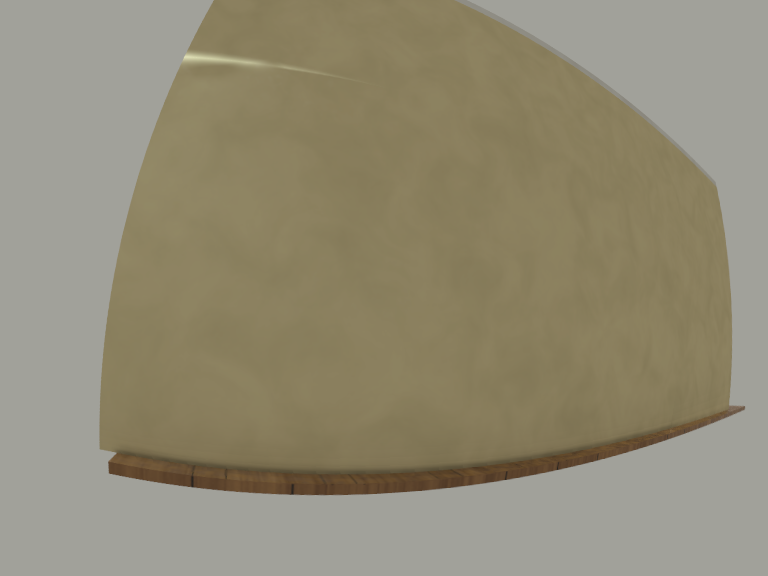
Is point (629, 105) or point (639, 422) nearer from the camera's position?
point (639, 422)

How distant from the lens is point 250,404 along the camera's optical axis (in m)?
1.402

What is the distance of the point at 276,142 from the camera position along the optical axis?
5.154ft

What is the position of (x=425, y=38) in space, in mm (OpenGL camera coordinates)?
(256, 1538, -1986)

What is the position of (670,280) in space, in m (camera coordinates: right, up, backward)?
(2.547, 0.067, -2.710)

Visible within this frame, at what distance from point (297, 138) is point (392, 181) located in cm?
49.2

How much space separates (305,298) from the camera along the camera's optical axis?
60.70 inches

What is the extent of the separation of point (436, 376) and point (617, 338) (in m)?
1.491

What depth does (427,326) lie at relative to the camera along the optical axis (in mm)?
1734

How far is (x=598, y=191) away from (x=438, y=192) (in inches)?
55.66

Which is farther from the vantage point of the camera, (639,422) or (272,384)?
(639,422)

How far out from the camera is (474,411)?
5.827 feet

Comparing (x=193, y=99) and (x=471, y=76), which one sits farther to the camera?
(x=471, y=76)

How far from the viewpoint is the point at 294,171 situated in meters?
1.588

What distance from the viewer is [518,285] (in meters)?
1.972

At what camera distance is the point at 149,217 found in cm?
133.1

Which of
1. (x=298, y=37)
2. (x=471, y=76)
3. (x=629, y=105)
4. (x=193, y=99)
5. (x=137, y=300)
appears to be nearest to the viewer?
(x=137, y=300)

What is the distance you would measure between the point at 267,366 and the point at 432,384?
749 millimetres

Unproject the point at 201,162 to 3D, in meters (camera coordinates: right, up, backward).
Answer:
(-0.780, 0.536, -1.435)

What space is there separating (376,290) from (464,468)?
986 mm

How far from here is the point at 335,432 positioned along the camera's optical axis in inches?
59.61

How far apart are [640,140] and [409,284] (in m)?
2.918

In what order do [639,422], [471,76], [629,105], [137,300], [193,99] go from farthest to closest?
1. [629,105]
2. [639,422]
3. [471,76]
4. [193,99]
5. [137,300]
